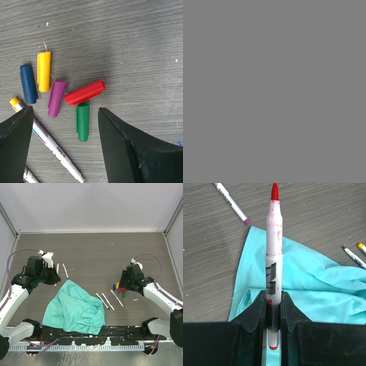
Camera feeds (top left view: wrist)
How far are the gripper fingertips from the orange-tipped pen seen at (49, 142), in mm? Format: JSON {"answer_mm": 76}
